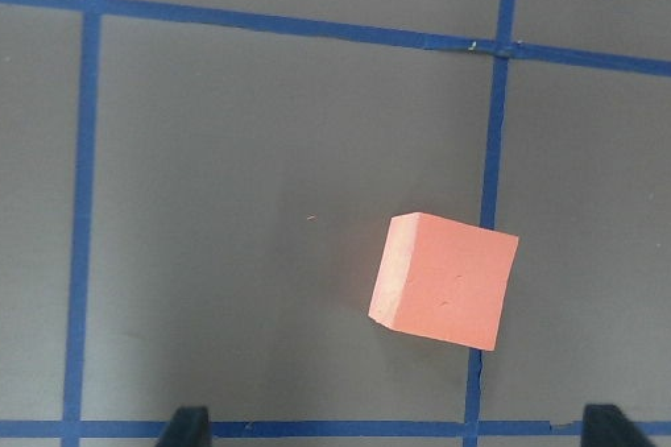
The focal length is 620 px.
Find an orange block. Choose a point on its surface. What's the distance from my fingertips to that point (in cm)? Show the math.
Where the fingertips would meet: at (394, 423), depth: about 15.9 cm
Orange block: at (439, 289), depth: about 32.0 cm
Forward = object depth - fingertip depth = 32.0 - 15.9 = 16.1 cm
Right of the fingertips: about 3.5 cm
Down from the fingertips: about -3.0 cm
Distance = sqrt(forward^2 + right^2 + down^2) = sqrt(16.1^2 + 3.5^2 + (-3.0)^2) = 16.7 cm
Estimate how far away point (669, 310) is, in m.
0.410
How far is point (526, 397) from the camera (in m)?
0.398
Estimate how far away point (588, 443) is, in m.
0.139
